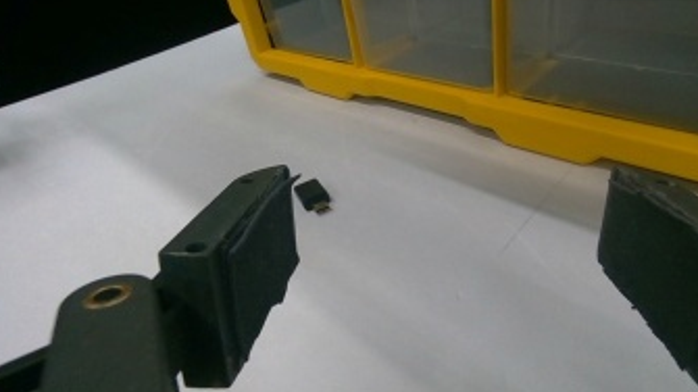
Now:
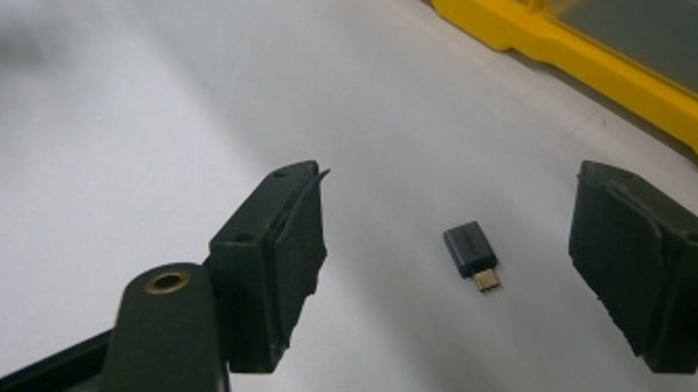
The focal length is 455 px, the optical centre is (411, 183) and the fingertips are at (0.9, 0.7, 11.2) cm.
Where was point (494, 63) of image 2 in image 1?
[344, 107]
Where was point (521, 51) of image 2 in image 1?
[358, 93]
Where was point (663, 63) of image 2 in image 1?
[433, 71]
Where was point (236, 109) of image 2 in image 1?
[160, 164]
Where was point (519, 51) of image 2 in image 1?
[358, 93]
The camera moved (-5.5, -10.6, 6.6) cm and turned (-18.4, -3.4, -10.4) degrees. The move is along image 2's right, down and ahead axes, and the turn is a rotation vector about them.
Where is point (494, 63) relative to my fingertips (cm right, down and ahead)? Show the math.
Same point in image 1: (344, 107)
Lens distortion: small
Corrected for the turn = (344, 107) rotated by (18.4, 3.4, 10.4) degrees = (396, -66)
Parallax in y = -66 - 63 = -129 px
Pixels from centre = -66 - 183 = -249 px
Depth = (focal length · move down - pixels from centre · move ahead) / parallax = (455 · (-10.6) - (-249) · 6.6) / (-129) = (-4823 - (-1643.4)) / (-129) = -3179.6 / (-129) = 24.6 cm
Right of the camera = (x - centre x) · depth / focal length = (494 - 411) · 24.6 / 455 = 4.5 cm
Down from the camera = (y - centre y) · depth / focal length = (63 - 183) · 24.6 / 455 = -6.5 cm
From the fingertips = (right, down, depth) - fingertips = (4.5, -6.5, 24.6) - (0.9, 0.7, 11.2) = (3.6, -7.2, 13.4) cm
If I closed now, would that point be between the fingertips? no
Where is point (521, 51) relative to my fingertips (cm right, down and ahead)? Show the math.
Same point in image 1: (358, 93)
Lens distortion: small
Corrected for the turn = (358, 93) rotated by (18.4, 3.4, 10.4) degrees = (414, -81)
Parallax in y = -81 - 51 = -132 px
Pixels from centre = -81 - 183 = -264 px
Depth = (focal length · move down - pixels from centre · move ahead) / parallax = (455 · (-10.6) - (-264) · 6.6) / (-132) = (-4823 - (-1742.4)) / (-132) = -3080.6 / (-132) = 23.3 cm
Right of the camera = (x - centre x) · depth / focal length = (521 - 411) · 23.3 / 455 = 5.6 cm
Down from the camera = (y - centre y) · depth / focal length = (51 - 183) · 23.3 / 455 = -6.8 cm
From the fingertips = (right, down, depth) - fingertips = (5.6, -6.8, 23.3) - (0.9, 0.7, 11.2) = (4.7, -7.5, 12.1) cm
If I closed now, would that point be between the fingertips? no
